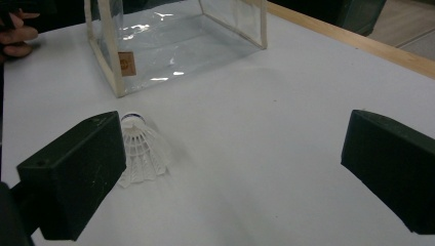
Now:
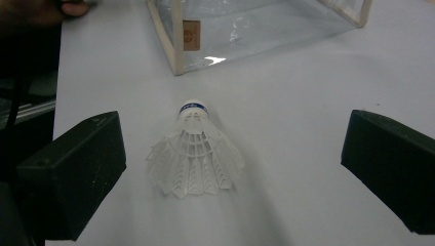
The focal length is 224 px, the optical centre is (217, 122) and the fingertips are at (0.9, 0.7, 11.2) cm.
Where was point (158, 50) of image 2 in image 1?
[101, 79]
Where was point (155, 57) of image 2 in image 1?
[99, 85]
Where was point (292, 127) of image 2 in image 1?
[214, 125]
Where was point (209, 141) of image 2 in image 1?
[147, 141]
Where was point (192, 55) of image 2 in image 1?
[131, 80]
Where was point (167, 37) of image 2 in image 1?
[109, 68]
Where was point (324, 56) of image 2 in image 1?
[237, 72]
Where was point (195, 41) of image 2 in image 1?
[131, 68]
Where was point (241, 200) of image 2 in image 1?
[174, 180]
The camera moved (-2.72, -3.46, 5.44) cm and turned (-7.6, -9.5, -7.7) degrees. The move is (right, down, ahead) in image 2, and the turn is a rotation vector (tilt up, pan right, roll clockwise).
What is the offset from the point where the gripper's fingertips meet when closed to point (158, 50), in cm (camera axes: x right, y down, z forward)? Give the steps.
Match in image 1: (101, 79)
Lens distortion: small
Corrected for the turn = (101, 79) rotated by (7.6, 9.5, 7.7) degrees = (150, 39)
Shift in y = 39 - 50 = -11 px
Pixels from centre = 39 - 122 = -83 px
Depth = (focal length * move down - pixels from centre * move ahead) / shift = (224 * (-3.46) - (-83) * 5.44) / (-11) = (-775.04 - (-451.52)) / (-11) = -323.52 / (-11) = 29.4 cm
Right of the camera = (x - centre x) * depth / focal length = (158 - 217) * 29.4 / 224 = -7.7 cm
Down from the camera = (y - centre y) * depth / focal length = (50 - 122) * 29.4 / 224 = -9.4 cm
Offset = (right, down, depth) - fingertips = (-7.7, -9.4, 29.4) - (0.9, 0.7, 11.2) = (-8.6, -10.1, 18.2) cm
Between the fingers? no
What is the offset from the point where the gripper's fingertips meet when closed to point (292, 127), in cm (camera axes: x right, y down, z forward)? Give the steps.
Match in image 1: (214, 125)
Lens distortion: small
Corrected for the turn = (214, 125) rotated by (7.6, 9.5, 7.7) degrees = (253, 97)
Shift in x = 253 - 292 = -39 px
Pixels from centre = 253 - 217 = 36 px
Depth = (focal length * move right - pixels from centre * move ahead) / shift = (224 * (-2.72) - 36 * 5.44) / (-39) = (-609.28 - 195.84) / (-39) = -805.12 / (-39) = 20.6 cm
Right of the camera = (x - centre x) * depth / focal length = (292 - 217) * 20.6 / 224 = 6.9 cm
Down from the camera = (y - centre y) * depth / focal length = (127 - 122) * 20.6 / 224 = 0.5 cm
Offset = (right, down, depth) - fingertips = (6.9, 0.5, 20.6) - (0.9, 0.7, 11.2) = (6.0, -0.2, 9.4) cm
Between the fingers? no
